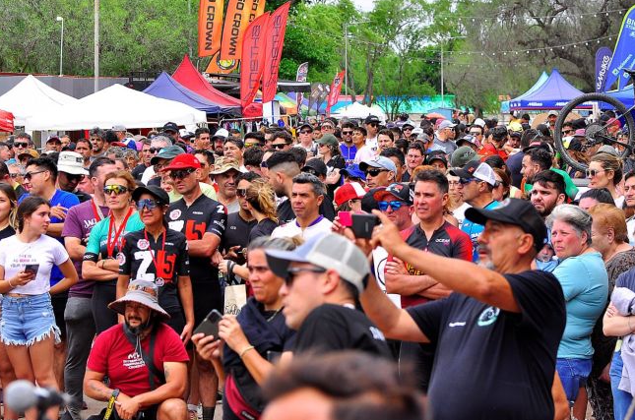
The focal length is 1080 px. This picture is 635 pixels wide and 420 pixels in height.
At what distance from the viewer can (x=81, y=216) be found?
901 cm

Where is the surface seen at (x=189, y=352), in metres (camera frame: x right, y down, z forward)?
(-0.99, 1.11, 8.38)

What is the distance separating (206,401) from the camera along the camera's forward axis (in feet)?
27.7

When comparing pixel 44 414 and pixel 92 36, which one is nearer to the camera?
pixel 44 414

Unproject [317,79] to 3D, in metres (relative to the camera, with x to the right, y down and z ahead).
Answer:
(0.00, -8.88, 73.32)

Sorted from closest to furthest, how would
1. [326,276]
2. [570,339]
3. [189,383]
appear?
[326,276] → [570,339] → [189,383]

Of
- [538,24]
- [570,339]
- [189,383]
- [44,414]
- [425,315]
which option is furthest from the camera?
[538,24]

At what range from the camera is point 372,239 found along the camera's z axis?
4.05 metres

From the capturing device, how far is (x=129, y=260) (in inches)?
313

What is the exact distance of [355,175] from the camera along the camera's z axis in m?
10.5

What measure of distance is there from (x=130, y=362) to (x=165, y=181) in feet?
10.9

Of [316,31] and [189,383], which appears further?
[316,31]

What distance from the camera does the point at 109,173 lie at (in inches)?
342

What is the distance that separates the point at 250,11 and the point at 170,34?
1790cm

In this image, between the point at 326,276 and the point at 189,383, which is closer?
the point at 326,276

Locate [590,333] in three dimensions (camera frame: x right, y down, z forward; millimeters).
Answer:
(1738, 791, 6933)

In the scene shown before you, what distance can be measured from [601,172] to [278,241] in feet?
16.9

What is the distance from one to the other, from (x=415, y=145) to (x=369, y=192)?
5274 millimetres

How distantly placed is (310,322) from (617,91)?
20505 millimetres

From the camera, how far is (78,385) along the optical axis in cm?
905

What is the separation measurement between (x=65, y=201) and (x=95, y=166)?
0.43 m

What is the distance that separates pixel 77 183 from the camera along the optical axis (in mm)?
10816

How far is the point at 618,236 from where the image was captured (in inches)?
283
